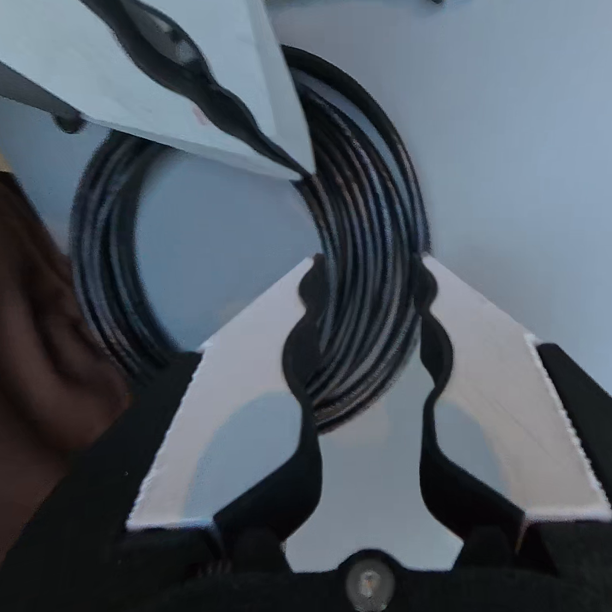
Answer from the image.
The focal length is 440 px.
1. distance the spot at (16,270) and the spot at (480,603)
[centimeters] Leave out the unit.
31.0
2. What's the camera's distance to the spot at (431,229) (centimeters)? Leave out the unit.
19.9
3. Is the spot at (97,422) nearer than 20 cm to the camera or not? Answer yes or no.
no
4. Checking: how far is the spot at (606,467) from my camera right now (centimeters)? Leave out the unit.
6.3
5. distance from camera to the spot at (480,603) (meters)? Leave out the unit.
0.048
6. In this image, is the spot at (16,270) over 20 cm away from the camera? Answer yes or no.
yes
